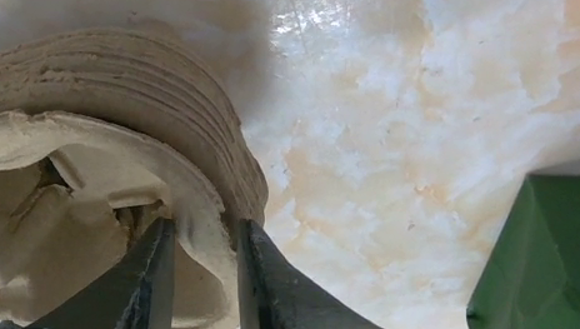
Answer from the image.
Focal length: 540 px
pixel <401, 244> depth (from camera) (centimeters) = 28.1
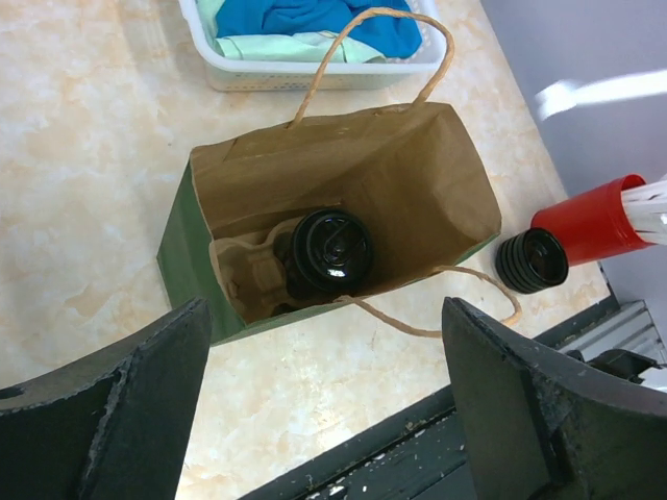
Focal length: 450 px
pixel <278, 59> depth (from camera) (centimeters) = 50.2
